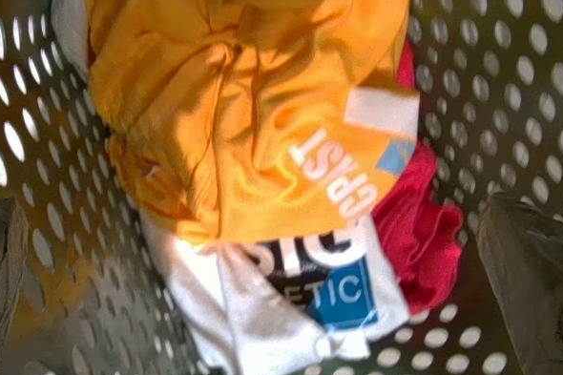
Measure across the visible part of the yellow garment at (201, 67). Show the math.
True size ≈ 18.8 cm
Opposite edges: (91, 67), (394, 67)
Apparent size = 394 - 91 = 303 px
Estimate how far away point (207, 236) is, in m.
0.39
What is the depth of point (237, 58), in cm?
36.3
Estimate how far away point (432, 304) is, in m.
0.44
